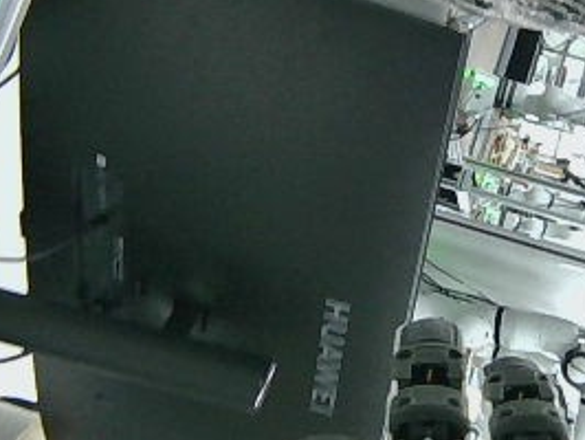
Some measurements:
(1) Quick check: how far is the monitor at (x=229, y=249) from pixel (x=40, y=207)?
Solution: 17.5 cm.
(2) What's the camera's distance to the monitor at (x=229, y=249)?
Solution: 75.6 cm.
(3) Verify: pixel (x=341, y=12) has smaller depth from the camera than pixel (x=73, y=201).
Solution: Yes.
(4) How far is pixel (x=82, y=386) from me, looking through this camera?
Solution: 93.1 cm.
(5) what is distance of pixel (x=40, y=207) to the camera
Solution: 84.1 cm.
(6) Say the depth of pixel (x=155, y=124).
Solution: 73.6 cm.
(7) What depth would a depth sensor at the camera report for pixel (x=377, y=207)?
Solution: 67.6 cm.
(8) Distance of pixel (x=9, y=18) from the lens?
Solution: 38.9 cm.
